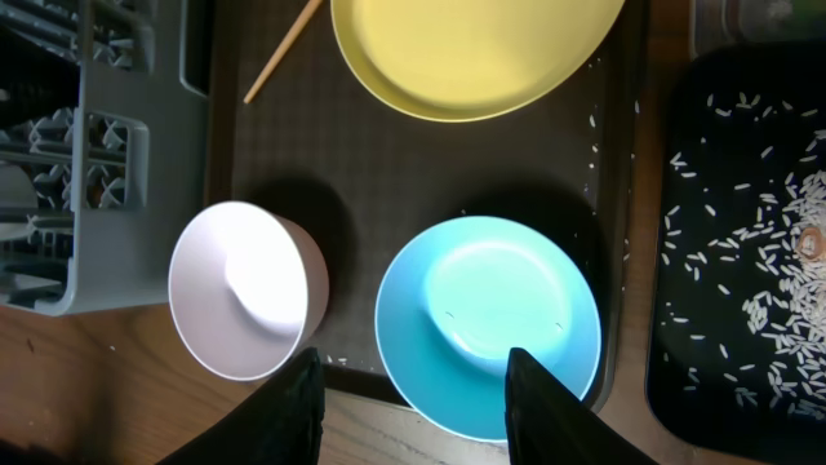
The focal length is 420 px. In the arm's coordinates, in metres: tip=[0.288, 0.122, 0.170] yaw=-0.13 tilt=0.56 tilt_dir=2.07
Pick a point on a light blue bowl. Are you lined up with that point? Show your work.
Light blue bowl: at (485, 292)
Spot straight below the gripper: (509, 293)
Error right in the picture ≈ -0.014 m
Error up in the picture ≈ 0.000 m
Picture right, in the arm's axes = (cos(yaw), sin(yaw)) = (cos(-0.13), sin(-0.13)) = (0.992, -0.130)
Picture up, in the arm's axes = (-sin(yaw), cos(yaw)) = (0.130, 0.992)
Move = error right × picture right + error up × picture up = -0.014 × (0.992, -0.130) + 0.000 × (0.130, 0.992) = (-0.014, 0.002) m
Target = tip + move = (0.288, 0.122) + (-0.014, 0.002) = (0.274, 0.124) m
Distance to move = √((-0.014)² + 0.002²) = 0.014 m
Lined up (within 0.02 m)? 0.014 < 0.02, so yes
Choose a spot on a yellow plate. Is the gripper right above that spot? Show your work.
Yellow plate: at (457, 60)
Spot straight below the gripper: (509, 293)
Error right in the picture ≈ -0.032 m
Error up in the picture ≈ 0.149 m
Picture right, in the arm's axes = (cos(yaw), sin(yaw)) = (cos(-0.13), sin(-0.13)) = (0.992, -0.130)
Picture up, in the arm's axes = (-sin(yaw), cos(yaw)) = (0.130, 0.992)
Move = error right × picture right + error up × picture up = -0.032 × (0.992, -0.130) + 0.149 × (0.130, 0.992) = (-0.012, 0.152) m
Target = tip + move = (0.288, 0.122) + (-0.012, 0.152) = (0.276, 0.274) m
Distance to move = √((-0.012)² + 0.152²) = 0.152 m
Lined up (within 0.02 m)? 0.152 ≥ 0.02, so no
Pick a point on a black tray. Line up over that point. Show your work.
Black tray: at (365, 172)
Spot straight below the gripper: (509, 293)
Error right in the picture ≈ -0.099 m
Error up in the picture ≈ 0.080 m
Picture right, in the arm's axes = (cos(yaw), sin(yaw)) = (cos(-0.13), sin(-0.13)) = (0.992, -0.130)
Picture up, in the arm's axes = (-sin(yaw), cos(yaw)) = (0.130, 0.992)
Move = error right × picture right + error up × picture up = -0.099 × (0.992, -0.130) + 0.080 × (0.130, 0.992) = (-0.088, 0.092) m
Target = tip + move = (0.288, 0.122) + (-0.088, 0.092) = (0.200, 0.214) m
Distance to move = √((-0.088)² + 0.092²) = 0.127 m
Lined up to begin with (within 0.02 m)? 0.127 ≥ 0.02, so no
